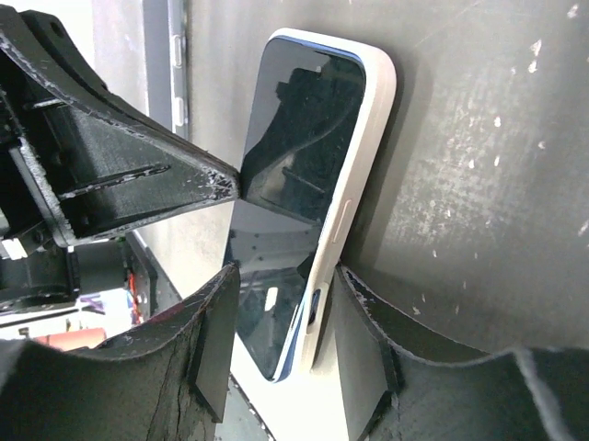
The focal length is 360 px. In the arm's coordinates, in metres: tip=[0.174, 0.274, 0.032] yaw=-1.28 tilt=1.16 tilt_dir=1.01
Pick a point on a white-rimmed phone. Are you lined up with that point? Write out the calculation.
White-rimmed phone: at (324, 96)
Where the gripper would land, going straight down: (290, 271)
Error right in the picture: about 0.020 m
Error up in the picture: about 0.067 m
Picture right, in the arm's axes = (cos(yaw), sin(yaw)) = (cos(-1.28), sin(-1.28)) = (0.287, -0.958)
Picture up, in the arm's axes = (-sin(yaw), cos(yaw)) = (0.958, 0.287)
Move = error right * picture right + error up * picture up = 0.020 * (0.287, -0.958) + 0.067 * (0.958, 0.287) = (0.070, 0.000) m
Target = tip + move = (0.174, 0.274) + (0.070, 0.000) = (0.244, 0.274) m
Distance to move = sqrt(0.070^2 + 0.000^2) = 0.070 m
Lined up (within 0.02 m)? 0.070 >= 0.02, so no
